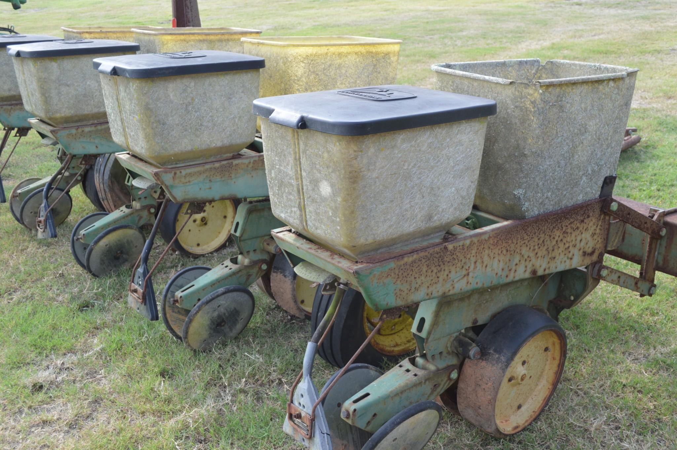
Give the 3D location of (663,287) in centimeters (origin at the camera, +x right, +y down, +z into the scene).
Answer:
(191, 37, 362)

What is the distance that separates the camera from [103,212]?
436 centimetres

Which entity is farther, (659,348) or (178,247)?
(178,247)

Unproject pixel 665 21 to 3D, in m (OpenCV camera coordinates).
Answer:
(6.46, -4.03, 12.19)

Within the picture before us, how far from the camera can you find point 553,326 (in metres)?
2.46

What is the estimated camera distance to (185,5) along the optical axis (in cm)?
611

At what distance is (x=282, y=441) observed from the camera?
8.47ft

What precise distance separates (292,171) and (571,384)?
1.74m

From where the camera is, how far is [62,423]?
9.02 feet

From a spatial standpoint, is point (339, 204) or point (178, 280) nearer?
point (339, 204)

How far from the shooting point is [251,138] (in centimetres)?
323

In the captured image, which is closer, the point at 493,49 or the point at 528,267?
the point at 528,267

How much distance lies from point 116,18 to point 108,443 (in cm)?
1749

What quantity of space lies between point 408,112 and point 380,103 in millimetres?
142

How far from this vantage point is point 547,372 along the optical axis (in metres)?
2.63

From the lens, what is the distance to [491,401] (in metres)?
2.34

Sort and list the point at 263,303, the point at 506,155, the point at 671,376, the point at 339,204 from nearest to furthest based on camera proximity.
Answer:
1. the point at 339,204
2. the point at 506,155
3. the point at 671,376
4. the point at 263,303

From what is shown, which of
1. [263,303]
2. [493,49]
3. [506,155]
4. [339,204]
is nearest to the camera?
[339,204]

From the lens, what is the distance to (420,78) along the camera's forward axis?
9.14 metres

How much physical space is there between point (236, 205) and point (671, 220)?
2.76 m

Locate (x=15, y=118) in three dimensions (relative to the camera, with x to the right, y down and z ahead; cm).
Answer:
(-265, -88, 505)

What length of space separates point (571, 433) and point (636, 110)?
550 cm

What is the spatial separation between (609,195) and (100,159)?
3673mm
